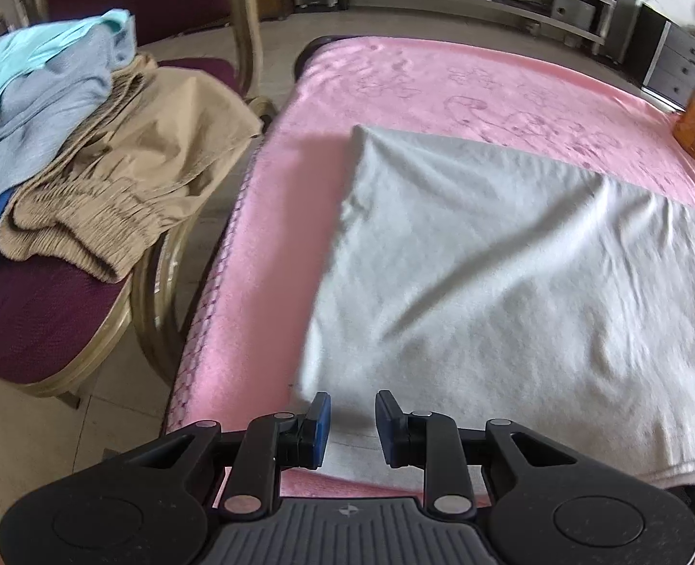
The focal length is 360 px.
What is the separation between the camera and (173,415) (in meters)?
0.164

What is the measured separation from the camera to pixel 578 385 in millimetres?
161

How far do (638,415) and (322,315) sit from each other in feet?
0.616

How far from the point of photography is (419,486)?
0.142 metres

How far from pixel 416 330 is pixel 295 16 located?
2244mm

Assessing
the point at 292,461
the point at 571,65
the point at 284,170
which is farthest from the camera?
the point at 571,65

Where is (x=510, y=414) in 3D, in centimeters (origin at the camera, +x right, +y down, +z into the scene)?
(8.2, 6.4, 15.8)

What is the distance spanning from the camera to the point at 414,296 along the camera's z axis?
0.196m

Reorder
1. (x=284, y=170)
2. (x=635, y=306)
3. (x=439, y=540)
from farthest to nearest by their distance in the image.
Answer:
(x=284, y=170) > (x=635, y=306) > (x=439, y=540)

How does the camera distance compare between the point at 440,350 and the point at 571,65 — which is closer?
the point at 440,350

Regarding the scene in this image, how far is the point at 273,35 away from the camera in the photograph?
1.503 metres

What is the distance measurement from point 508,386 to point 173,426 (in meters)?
0.175

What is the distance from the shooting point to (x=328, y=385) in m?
0.169

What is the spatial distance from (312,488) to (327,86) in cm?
37.0

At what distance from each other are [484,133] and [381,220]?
0.544ft

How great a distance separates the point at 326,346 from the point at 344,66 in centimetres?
35.8

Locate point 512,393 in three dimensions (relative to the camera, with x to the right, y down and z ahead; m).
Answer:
(0.085, 0.055, 0.164)

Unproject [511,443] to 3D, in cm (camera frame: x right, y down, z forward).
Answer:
(4.1, 3.9, 7.7)

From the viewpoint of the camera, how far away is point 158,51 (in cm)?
162.1

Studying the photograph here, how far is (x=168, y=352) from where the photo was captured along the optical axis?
0.219 metres

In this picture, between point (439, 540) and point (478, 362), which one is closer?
point (439, 540)

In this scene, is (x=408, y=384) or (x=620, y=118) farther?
(x=620, y=118)

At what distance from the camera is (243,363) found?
0.594 ft
